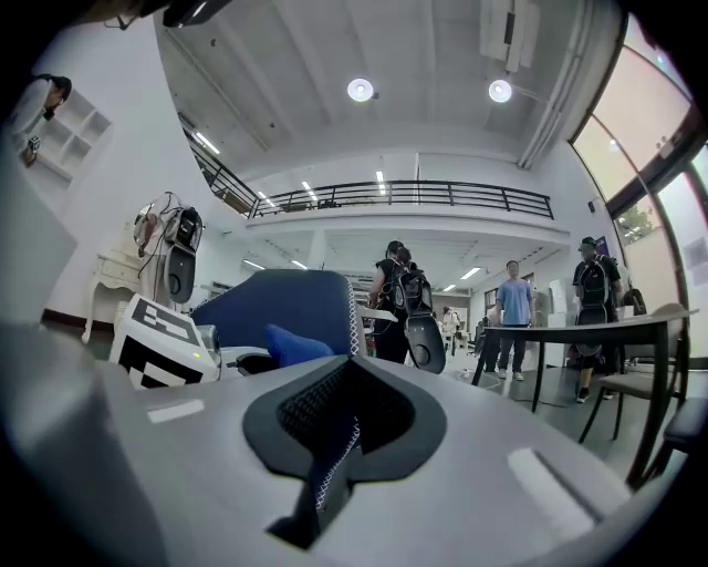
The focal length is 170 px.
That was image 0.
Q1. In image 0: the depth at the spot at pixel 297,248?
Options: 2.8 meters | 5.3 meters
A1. 5.3 meters

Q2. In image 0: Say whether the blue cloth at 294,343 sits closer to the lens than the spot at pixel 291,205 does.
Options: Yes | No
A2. Yes

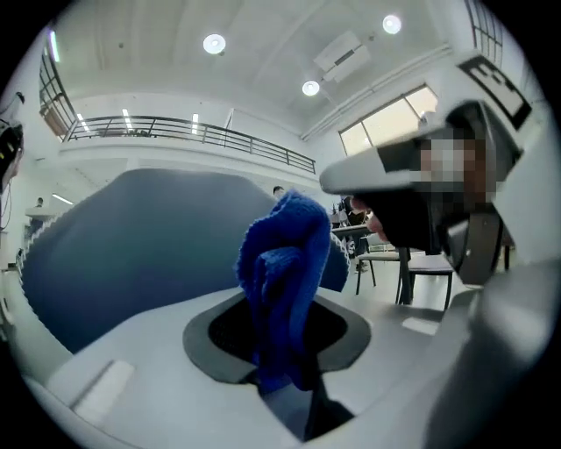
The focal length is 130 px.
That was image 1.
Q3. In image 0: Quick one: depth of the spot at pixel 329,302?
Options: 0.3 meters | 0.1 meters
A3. 0.3 meters

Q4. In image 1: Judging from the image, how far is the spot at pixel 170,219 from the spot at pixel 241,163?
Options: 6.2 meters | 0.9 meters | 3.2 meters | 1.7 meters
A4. 3.2 meters

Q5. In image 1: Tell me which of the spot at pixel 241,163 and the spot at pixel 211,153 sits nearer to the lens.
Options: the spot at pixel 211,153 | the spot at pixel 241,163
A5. the spot at pixel 211,153

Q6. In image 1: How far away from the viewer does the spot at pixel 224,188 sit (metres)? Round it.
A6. 0.2 meters

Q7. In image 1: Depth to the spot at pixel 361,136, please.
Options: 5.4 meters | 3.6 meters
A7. 3.6 meters

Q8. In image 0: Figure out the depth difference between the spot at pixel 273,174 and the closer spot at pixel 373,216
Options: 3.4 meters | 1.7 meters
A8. 1.7 meters

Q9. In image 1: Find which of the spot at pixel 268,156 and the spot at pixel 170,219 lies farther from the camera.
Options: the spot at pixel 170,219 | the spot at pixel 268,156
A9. the spot at pixel 268,156

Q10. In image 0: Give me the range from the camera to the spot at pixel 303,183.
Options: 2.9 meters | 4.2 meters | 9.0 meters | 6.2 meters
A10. 6.2 meters

